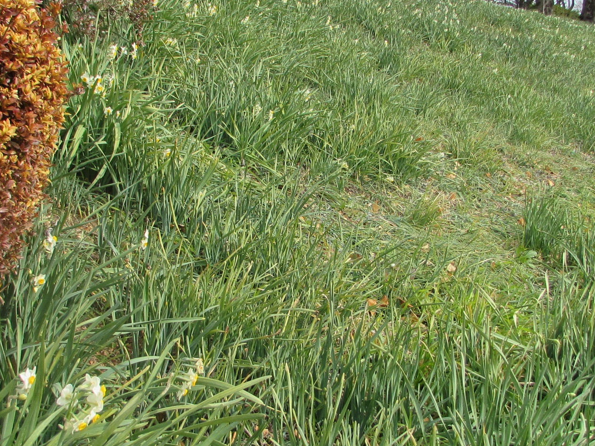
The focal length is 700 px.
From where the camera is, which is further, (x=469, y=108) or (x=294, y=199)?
(x=469, y=108)

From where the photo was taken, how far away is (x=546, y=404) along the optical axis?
7.91 feet

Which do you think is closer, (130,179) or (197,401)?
(197,401)

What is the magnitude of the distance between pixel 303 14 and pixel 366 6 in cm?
200

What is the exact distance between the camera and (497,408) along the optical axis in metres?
2.37

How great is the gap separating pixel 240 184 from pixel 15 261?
1.79m

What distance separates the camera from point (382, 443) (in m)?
2.21

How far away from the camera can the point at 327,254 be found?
12.5ft

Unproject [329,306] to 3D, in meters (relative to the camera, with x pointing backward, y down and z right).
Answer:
(-3.11, 0.37, 0.14)

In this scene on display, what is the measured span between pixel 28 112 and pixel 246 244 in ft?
4.32

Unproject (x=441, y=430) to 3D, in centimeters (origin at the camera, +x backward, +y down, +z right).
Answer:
(-253, 75, 52)

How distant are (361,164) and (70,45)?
6.86 feet

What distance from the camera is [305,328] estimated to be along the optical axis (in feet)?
9.41

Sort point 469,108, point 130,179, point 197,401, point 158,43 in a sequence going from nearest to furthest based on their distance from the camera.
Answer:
point 197,401, point 130,179, point 158,43, point 469,108

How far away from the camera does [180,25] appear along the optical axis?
5.58 metres

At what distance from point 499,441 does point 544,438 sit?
14 centimetres

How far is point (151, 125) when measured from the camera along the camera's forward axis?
162 inches

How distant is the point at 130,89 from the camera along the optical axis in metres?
4.05

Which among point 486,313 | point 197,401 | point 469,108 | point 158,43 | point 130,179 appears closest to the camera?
point 197,401

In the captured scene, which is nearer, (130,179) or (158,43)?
(130,179)

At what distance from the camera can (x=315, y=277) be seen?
3.30 m

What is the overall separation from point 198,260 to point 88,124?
111cm

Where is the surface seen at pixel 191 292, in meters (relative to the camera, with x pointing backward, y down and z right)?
(-2.76, 0.27, -0.42)
